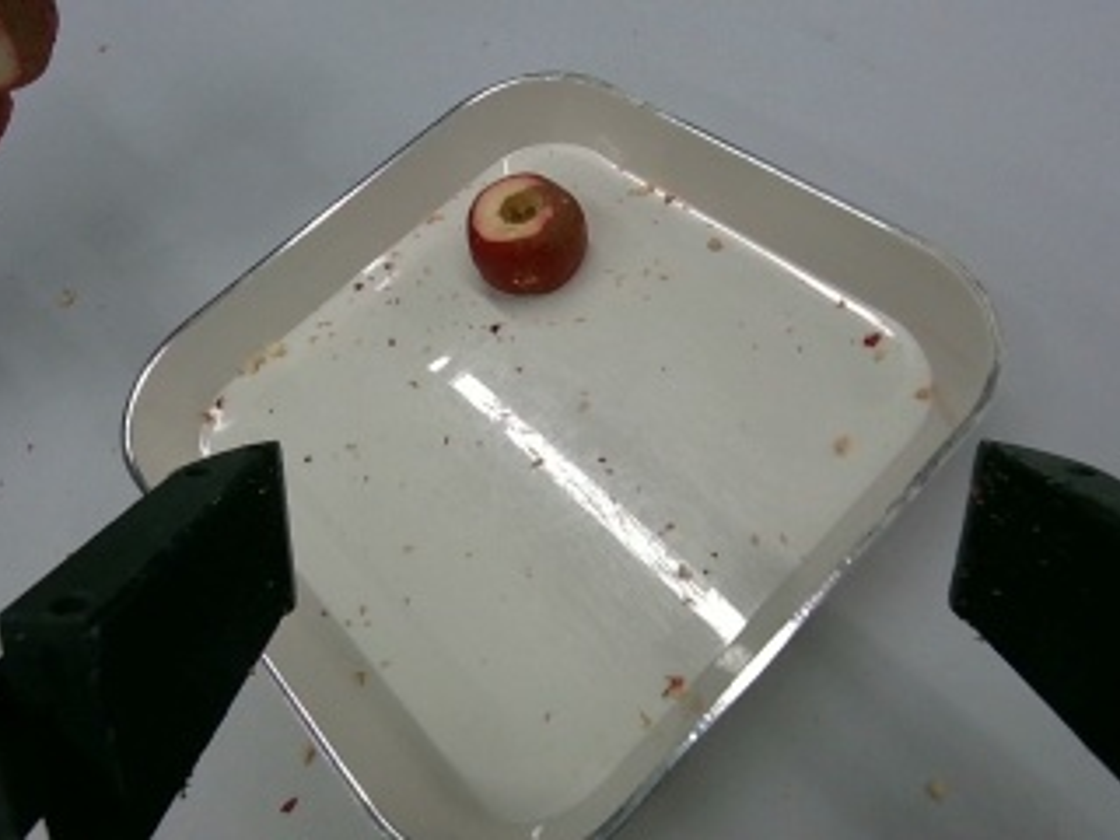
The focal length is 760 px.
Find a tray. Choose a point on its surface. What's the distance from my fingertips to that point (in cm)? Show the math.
Where the fingertips would meet: pixel (611, 463), depth ≈ 11.2 cm
Tray: pixel (600, 463), depth ≈ 16.3 cm
Ahead = object depth - fingertip depth = 16.3 - 11.2 = 5.1 cm
Right of the fingertips ≈ 0.2 cm
Down from the fingertips ≈ 0.3 cm
Total distance = √(ahead² + right² + down²) = √(5.1² + 0.2² + 0.3²) = 5.1 cm
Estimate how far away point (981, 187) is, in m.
0.182
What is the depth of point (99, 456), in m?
0.196
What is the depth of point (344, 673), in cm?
15.2
